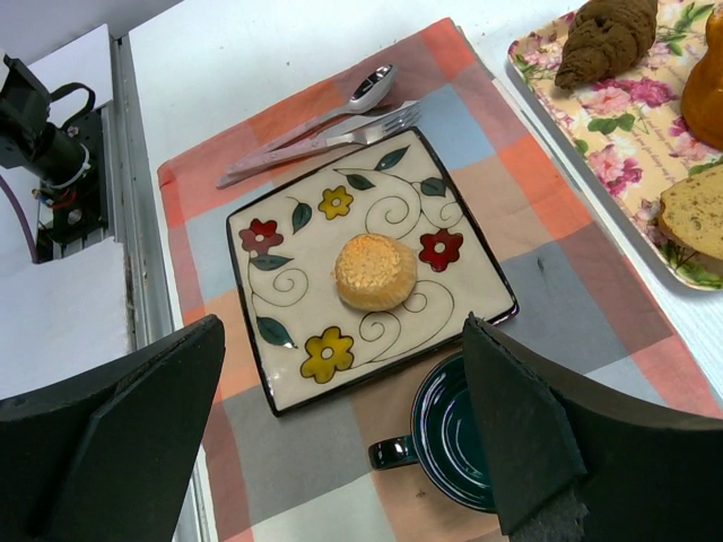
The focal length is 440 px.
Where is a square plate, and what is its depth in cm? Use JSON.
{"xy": [392, 189], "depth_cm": 41.0}
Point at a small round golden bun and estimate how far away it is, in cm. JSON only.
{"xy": [375, 270], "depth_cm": 34.1}
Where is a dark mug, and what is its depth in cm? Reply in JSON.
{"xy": [443, 443], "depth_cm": 25.6}
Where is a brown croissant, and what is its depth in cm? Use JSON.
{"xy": [611, 34], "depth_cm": 37.0}
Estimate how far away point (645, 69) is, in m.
0.394
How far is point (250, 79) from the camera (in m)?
0.549
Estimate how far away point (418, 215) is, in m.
0.391
